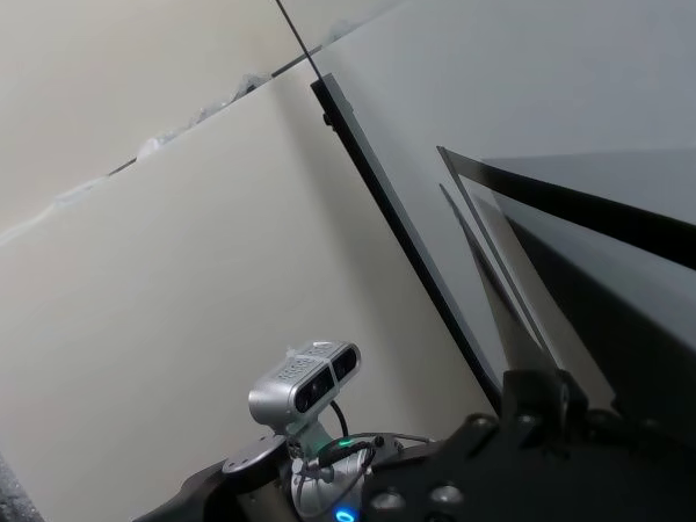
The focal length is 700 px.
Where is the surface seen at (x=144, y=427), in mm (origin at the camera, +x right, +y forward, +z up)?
(-328, 1138, -268)

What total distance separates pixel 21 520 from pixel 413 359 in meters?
0.706

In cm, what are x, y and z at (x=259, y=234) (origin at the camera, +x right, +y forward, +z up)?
(-13.9, 110.5, 4.1)

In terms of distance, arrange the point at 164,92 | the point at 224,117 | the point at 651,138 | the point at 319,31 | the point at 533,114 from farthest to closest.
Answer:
the point at 164,92
the point at 224,117
the point at 319,31
the point at 533,114
the point at 651,138

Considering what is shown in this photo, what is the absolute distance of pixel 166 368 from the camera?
1.126 meters

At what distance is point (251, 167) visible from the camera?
109.2 cm

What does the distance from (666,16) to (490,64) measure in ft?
0.384

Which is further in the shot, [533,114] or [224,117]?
[224,117]

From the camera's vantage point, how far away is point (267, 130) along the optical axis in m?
1.084

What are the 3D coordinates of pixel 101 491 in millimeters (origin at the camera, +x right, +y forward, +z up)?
(-400, 1151, -374)

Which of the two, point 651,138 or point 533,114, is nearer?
point 651,138

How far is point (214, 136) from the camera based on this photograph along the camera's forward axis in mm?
1086

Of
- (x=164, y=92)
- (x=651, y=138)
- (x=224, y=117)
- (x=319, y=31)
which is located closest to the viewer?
(x=651, y=138)

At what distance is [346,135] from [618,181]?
0.725 m

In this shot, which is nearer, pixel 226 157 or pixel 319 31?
pixel 319 31

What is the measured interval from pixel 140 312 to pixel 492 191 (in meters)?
0.869

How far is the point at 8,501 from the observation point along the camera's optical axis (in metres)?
1.175

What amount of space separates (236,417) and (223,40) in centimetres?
62.3

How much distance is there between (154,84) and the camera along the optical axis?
119.7 centimetres

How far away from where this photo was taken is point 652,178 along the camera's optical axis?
0.583ft

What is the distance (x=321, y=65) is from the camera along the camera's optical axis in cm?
82.6

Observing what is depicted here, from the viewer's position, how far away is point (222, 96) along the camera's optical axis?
1.199 metres

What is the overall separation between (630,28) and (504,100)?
0.349ft
